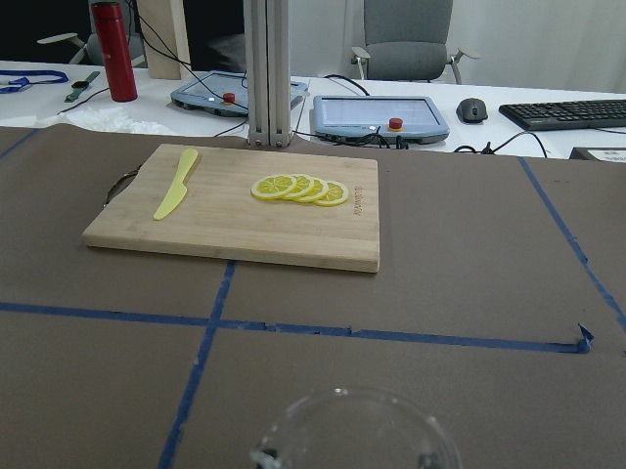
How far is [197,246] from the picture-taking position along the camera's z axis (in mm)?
495

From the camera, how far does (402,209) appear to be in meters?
0.59

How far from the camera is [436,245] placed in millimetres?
533

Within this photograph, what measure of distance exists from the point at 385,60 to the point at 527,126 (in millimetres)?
1262

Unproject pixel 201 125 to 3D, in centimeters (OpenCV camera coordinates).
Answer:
(-25.8, -24.8, 104.2)

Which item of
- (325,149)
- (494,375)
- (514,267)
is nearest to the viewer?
(494,375)

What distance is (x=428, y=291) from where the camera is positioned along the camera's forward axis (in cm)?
46.9

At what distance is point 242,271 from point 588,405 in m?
0.34

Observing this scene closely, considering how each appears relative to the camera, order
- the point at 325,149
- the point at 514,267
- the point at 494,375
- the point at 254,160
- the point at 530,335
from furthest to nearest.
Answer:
the point at 325,149 → the point at 254,160 → the point at 514,267 → the point at 530,335 → the point at 494,375

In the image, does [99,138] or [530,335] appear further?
[99,138]

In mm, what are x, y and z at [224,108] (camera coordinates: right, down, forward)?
(-211, -292, 1065)

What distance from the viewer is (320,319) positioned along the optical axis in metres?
0.43

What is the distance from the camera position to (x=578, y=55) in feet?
7.94

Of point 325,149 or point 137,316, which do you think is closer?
point 137,316

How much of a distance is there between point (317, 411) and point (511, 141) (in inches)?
34.48

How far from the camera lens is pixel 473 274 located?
0.49m

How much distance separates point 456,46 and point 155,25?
5.763ft

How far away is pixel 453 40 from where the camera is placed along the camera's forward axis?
7.946 feet

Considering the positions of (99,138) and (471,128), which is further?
(471,128)

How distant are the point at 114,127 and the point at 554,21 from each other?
91.90 inches

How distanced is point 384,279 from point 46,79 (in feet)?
4.12

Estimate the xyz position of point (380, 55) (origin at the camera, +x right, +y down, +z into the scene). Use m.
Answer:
(0.322, -0.859, 2.183)

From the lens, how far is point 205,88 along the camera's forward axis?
1167 mm
